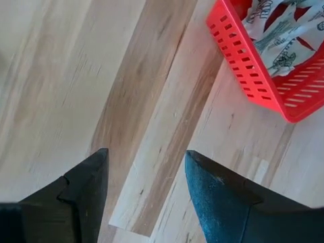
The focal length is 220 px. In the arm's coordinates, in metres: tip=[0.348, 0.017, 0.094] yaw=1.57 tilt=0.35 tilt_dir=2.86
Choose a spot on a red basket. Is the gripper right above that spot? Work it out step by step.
Red basket: pixel (264, 74)
Spot straight below the gripper: (131, 142)
Gap right in the picture ≈ 0.090 m
Gap up in the picture ≈ 0.053 m
Picture right, in the arm's axes = (cos(yaw), sin(yaw)) = (cos(1.57), sin(1.57)) = (0.001, 1.000)
Picture up, in the arm's axes = (-sin(yaw), cos(yaw)) = (-1.000, 0.001)
Move = gap right × picture right + gap up × picture up = 0.090 × (0.001, 1.000) + 0.053 × (-1.000, 0.001) = (-0.053, 0.090) m
Goal = tip + move = (0.348, 0.017) + (-0.053, 0.090) = (0.295, 0.107) m
Distance to move = √((-0.053)² + 0.090²) = 0.104 m
Lined up (within 0.02 m)? 0.104 ≥ 0.02, so no
